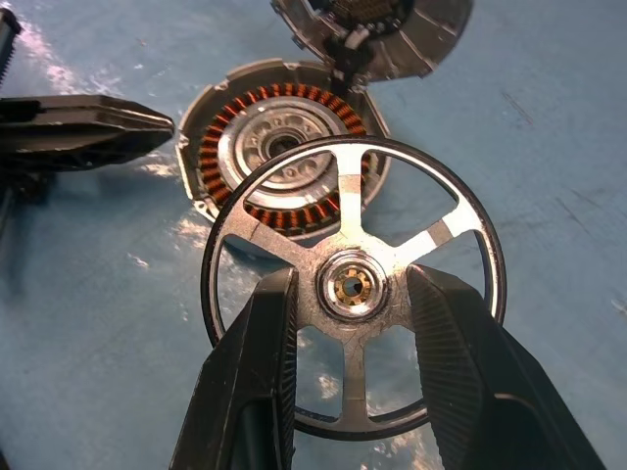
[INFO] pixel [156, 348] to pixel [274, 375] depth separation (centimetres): 11
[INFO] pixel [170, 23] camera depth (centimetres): 25
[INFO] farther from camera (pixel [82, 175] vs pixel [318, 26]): pixel [82, 175]
